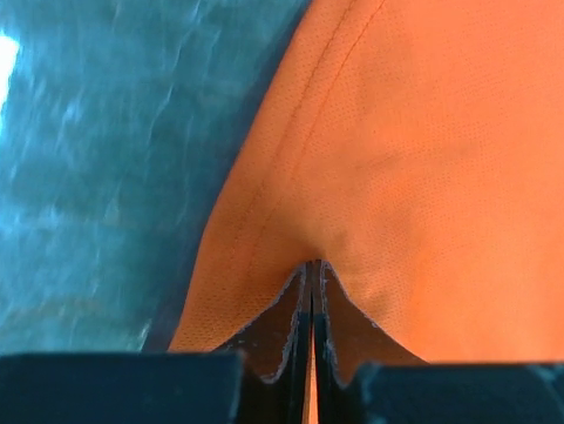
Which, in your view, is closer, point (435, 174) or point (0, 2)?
point (0, 2)

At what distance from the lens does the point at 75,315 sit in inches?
5.21

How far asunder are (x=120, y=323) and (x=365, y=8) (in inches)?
4.54

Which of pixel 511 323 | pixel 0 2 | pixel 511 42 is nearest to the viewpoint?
pixel 0 2

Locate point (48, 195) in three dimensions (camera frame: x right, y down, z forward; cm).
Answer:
(-5.9, -0.4, 12.1)

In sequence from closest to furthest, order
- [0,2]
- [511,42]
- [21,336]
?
[0,2] → [21,336] → [511,42]

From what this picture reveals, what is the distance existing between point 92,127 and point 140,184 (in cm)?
1.9

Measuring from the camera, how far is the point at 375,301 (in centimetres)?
16.2

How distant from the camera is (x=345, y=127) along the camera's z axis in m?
0.138

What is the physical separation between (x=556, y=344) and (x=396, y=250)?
0.376 ft

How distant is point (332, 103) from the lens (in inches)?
5.29

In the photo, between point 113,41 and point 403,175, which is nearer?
point 113,41

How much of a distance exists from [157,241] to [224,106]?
4.2 cm

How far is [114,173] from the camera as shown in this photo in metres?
0.124

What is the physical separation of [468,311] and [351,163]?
87 millimetres

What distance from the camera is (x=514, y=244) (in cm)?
17.9

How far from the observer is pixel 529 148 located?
16.7 centimetres

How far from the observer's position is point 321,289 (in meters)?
0.114

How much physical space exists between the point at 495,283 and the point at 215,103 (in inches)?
5.22

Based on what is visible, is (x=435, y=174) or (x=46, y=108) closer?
(x=46, y=108)

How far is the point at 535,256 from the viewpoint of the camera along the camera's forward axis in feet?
0.607

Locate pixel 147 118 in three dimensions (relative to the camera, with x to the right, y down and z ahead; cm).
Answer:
(-3.5, -2.4, 12.2)

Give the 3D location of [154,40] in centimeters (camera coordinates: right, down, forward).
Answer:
(-3.2, -4.3, 11.7)
